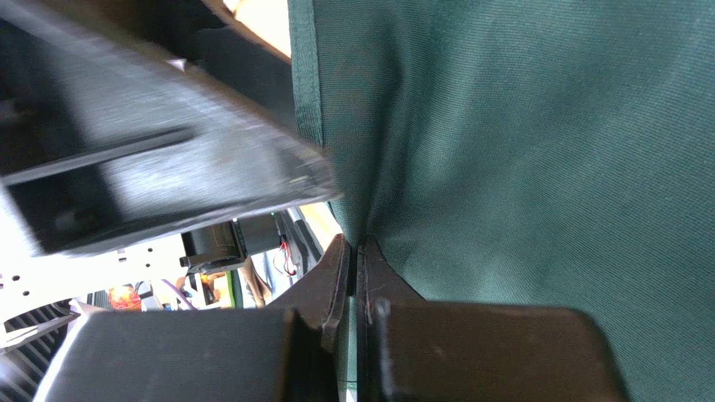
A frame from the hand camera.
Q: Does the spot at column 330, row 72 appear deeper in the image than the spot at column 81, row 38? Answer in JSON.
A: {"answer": true}
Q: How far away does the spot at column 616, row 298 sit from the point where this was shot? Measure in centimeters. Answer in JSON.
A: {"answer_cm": 10.7}
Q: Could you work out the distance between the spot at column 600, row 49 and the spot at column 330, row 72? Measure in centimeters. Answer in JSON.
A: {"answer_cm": 7.6}
